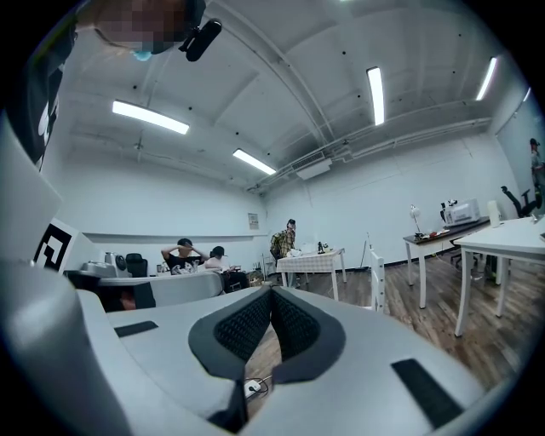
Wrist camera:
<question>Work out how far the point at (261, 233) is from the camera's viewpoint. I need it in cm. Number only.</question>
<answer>442.8</answer>
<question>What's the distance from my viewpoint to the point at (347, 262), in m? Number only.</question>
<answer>3.088</answer>
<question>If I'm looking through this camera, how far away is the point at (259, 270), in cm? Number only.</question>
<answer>384.4</answer>
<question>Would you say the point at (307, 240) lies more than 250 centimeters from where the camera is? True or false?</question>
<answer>True</answer>
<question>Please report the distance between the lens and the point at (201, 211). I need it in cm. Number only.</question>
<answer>294.8</answer>
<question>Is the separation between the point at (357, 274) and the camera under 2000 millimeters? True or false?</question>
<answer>False</answer>
